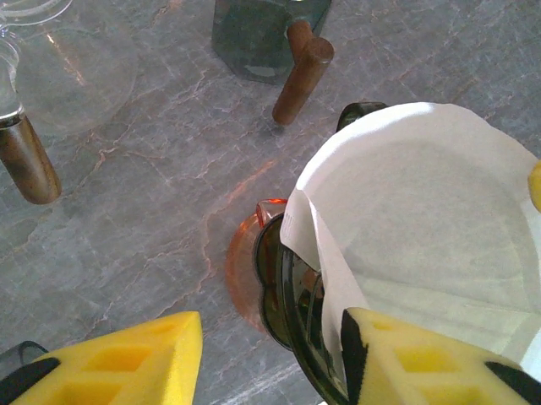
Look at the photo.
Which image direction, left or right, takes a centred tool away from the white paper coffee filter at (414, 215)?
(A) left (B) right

A

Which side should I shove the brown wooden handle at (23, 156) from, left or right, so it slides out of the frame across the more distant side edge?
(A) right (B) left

B

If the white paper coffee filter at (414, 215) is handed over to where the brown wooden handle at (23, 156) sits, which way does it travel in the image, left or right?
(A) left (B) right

A

